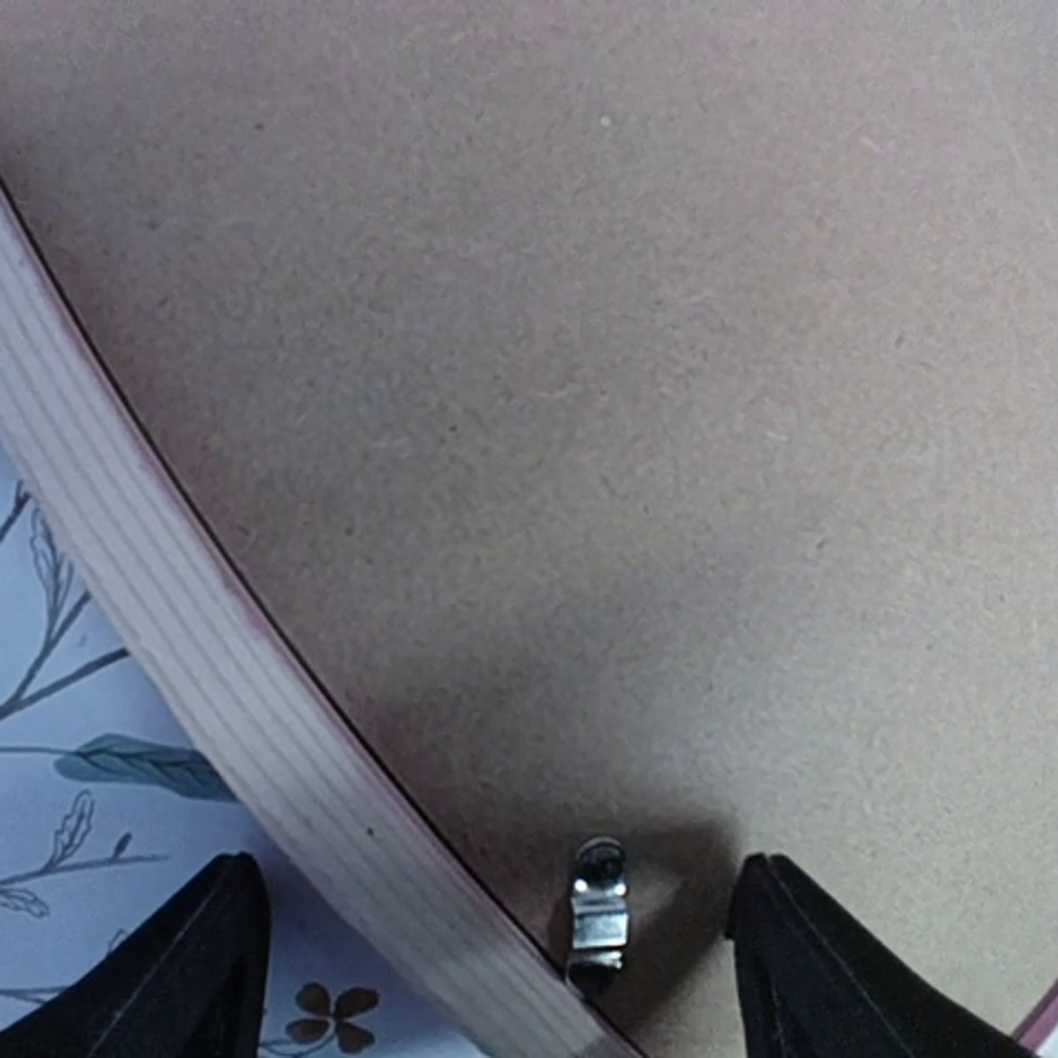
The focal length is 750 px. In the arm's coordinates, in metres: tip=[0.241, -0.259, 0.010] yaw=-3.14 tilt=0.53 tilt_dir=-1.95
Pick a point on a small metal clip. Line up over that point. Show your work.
Small metal clip: at (600, 865)
Going straight down, the gripper lands at: (500, 898)
Gap right in the image ≈ 0.014 m
Gap up in the image ≈ 0.005 m
Image right, in the arm's axes = (cos(yaw), sin(yaw)) = (cos(-3.14), sin(-3.14)) = (-1.000, -0.002)
Image up, in the arm's axes = (-sin(yaw), cos(yaw)) = (0.002, -1.000)
Move = gap right × image right + gap up × image up = 0.014 × (-1.000, -0.002) + 0.005 × (0.002, -1.000) = (-0.014, -0.005) m
New position = tip + move = (0.241, -0.259) + (-0.014, -0.005) = (0.227, -0.264) m
Distance to move = √((-0.014)² + (-0.005)²) = 0.015 m
Lined up to begin with (within 0.02 m)? 0.015 < 0.02, so yes
